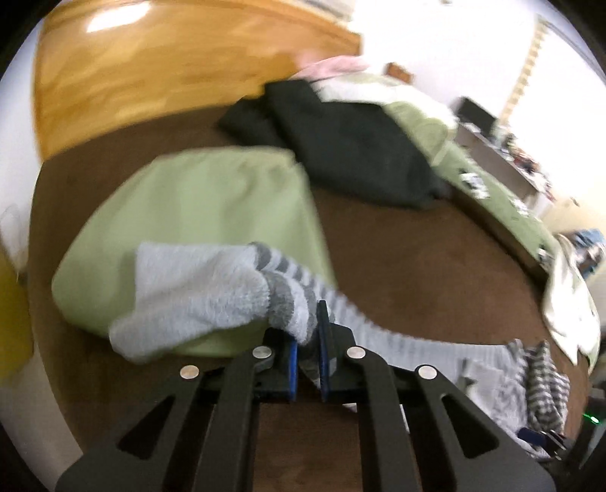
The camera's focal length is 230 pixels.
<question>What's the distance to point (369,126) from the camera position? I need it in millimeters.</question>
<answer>~499 millimeters</answer>
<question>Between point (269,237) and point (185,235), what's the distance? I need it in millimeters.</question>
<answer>~89 millimeters</answer>
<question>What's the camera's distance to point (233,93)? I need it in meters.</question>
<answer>~0.61 meters</answer>
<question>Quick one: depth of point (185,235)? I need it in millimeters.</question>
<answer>~205 millimeters</answer>
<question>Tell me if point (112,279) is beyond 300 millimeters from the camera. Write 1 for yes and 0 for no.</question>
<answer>0</answer>
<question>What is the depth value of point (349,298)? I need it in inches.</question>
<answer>~12 inches</answer>
